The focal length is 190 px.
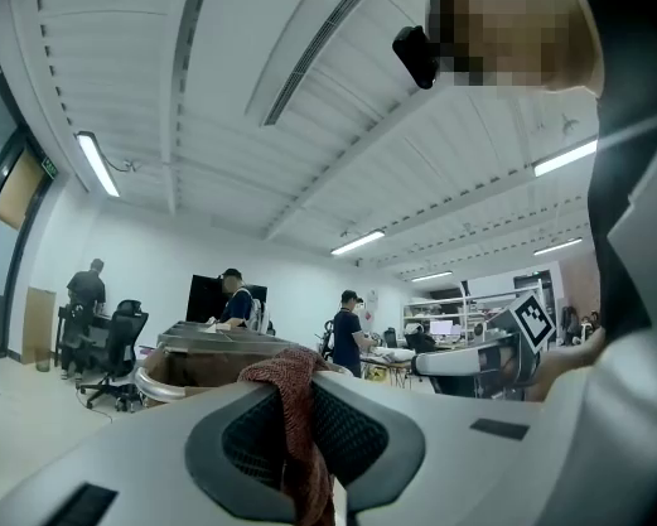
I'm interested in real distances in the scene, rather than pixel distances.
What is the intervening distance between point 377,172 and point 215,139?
201.5 cm

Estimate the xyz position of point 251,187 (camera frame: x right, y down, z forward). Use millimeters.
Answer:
(-1067, -1095, 2479)

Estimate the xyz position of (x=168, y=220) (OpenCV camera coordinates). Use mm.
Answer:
(-2798, -815, 2653)

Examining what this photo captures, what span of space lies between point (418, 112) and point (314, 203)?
6.668 feet

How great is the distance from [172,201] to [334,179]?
2464 millimetres

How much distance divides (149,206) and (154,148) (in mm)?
1374

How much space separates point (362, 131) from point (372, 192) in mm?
1100

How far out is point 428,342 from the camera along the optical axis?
4.137 meters

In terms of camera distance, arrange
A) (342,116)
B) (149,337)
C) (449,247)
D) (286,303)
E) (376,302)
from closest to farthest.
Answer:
(342,116), (149,337), (286,303), (449,247), (376,302)

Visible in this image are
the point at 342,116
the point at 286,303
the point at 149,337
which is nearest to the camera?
the point at 342,116

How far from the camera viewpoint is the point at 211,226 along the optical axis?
3189 mm

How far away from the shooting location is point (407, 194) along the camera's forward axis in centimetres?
286.1

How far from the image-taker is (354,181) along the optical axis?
258.3 centimetres

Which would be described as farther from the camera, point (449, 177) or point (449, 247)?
point (449, 247)

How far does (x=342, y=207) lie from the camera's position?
324.4 centimetres

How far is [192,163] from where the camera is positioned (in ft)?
6.352

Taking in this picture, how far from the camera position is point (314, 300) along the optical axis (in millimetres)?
4360

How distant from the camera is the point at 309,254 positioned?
4.598m

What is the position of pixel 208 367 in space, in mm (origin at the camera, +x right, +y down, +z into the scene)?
(-319, 285, 410)

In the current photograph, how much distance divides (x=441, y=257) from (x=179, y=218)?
675.0cm

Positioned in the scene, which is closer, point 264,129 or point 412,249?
point 264,129

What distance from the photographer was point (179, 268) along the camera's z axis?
8.788 ft

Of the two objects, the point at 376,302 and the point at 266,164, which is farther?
the point at 376,302
